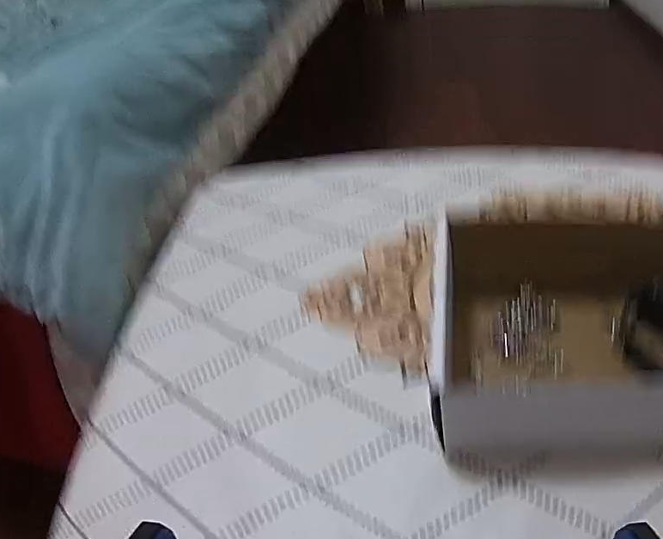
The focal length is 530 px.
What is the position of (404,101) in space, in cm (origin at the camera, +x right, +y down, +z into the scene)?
(20.1, -50.3, 149.7)

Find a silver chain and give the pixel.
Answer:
(520, 327)

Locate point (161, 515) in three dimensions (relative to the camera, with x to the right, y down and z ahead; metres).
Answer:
(-0.105, 0.140, 0.278)

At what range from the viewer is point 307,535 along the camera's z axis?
0.829 feet

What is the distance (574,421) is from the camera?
22.6 cm

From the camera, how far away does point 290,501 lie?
0.269m

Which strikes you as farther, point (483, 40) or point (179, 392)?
point (483, 40)

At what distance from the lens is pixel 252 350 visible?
0.353m

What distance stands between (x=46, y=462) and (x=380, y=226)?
52.7cm

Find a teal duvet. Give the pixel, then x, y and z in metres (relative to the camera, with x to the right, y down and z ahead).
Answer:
(44, 133), at (-0.247, -0.127, 0.397)

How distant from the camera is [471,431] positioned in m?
0.243

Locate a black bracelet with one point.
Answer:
[662, 327]

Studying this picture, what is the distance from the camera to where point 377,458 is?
0.276m

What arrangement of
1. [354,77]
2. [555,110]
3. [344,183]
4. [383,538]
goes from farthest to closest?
[354,77] > [555,110] > [344,183] > [383,538]

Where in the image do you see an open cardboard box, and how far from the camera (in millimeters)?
[593,408], 215 millimeters

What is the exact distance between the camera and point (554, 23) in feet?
6.071

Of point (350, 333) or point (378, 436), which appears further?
point (350, 333)

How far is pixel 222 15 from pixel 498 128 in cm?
87.0

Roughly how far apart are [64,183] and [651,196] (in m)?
0.478

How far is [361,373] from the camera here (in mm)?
319

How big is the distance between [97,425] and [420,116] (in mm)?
1268
